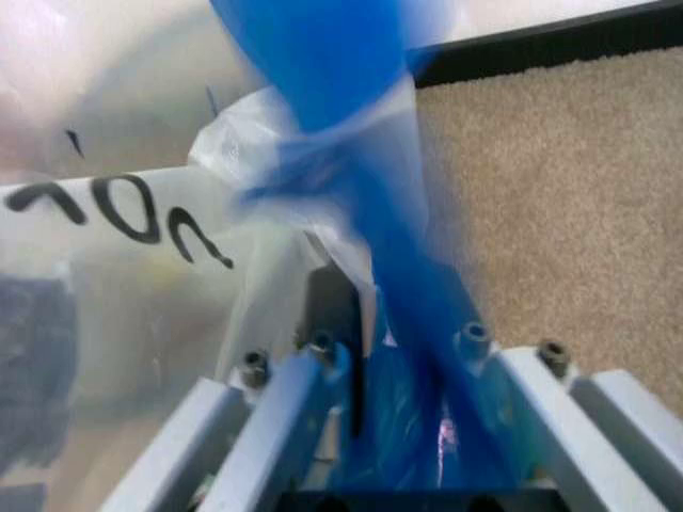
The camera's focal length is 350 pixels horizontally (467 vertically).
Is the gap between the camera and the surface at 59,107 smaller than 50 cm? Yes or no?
no

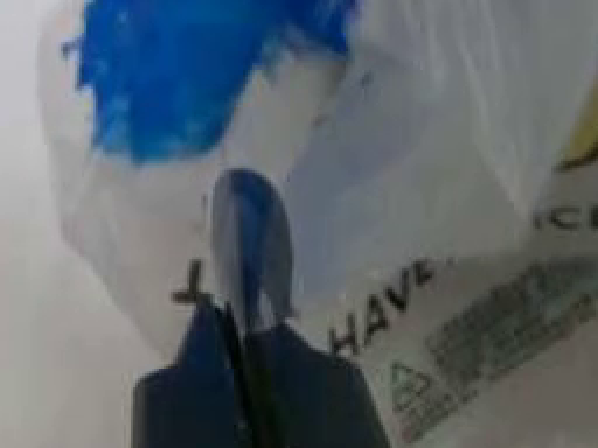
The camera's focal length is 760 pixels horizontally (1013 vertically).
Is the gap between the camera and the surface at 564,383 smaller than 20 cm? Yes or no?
no

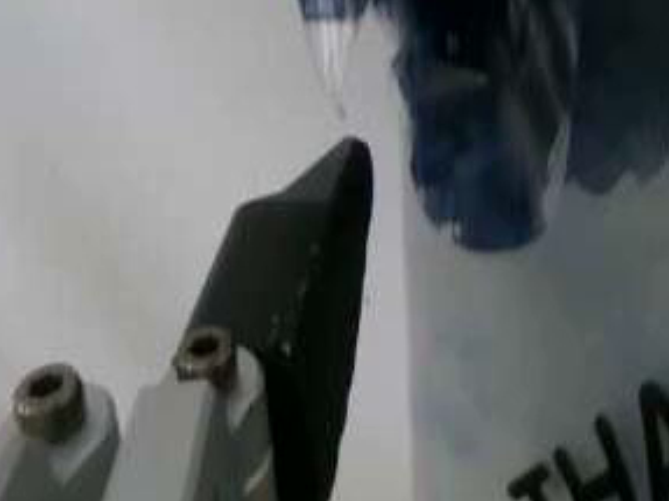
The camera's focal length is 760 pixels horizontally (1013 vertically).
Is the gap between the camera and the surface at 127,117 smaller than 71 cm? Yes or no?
yes

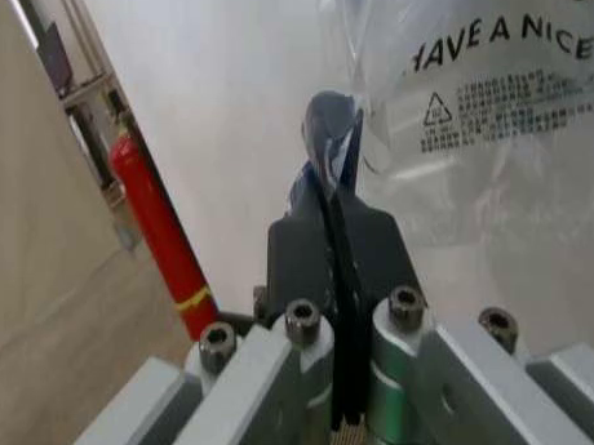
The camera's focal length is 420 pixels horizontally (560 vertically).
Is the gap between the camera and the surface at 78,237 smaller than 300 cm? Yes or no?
yes

